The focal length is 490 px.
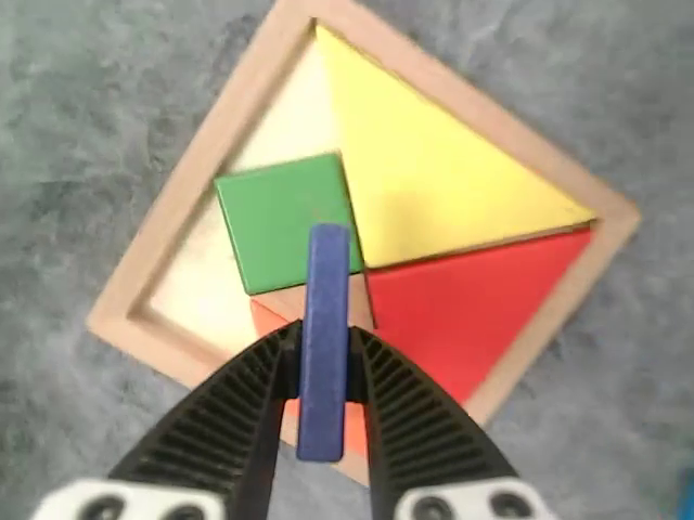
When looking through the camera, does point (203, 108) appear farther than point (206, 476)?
Yes

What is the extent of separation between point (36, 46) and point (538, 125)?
0.15 m

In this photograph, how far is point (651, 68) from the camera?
0.15 meters

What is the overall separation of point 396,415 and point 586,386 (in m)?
0.10

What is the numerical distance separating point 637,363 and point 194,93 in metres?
0.17

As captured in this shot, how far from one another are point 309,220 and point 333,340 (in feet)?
0.16

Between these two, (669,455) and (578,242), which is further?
(669,455)

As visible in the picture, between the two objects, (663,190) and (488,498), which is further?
(663,190)

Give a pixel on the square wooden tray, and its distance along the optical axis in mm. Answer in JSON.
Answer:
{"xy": [195, 163], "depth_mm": 145}

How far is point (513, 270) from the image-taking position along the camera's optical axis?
150 millimetres

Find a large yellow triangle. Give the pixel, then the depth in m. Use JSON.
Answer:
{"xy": [434, 174], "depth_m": 0.146}

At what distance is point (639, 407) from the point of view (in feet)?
0.55

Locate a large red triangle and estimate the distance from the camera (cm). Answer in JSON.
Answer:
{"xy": [465, 303], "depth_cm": 15.2}

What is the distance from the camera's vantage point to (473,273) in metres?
0.15

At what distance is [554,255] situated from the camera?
5.88 inches

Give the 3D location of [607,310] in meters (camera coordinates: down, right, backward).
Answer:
(0.018, 0.087, -0.161)

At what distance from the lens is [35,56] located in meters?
0.15

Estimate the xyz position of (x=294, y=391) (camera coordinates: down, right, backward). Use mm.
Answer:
(31, -11, -112)

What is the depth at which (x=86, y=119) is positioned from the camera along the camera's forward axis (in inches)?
5.91

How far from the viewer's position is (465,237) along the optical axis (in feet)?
0.49

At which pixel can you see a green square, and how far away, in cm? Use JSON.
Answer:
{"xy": [271, 216], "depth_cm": 14.9}
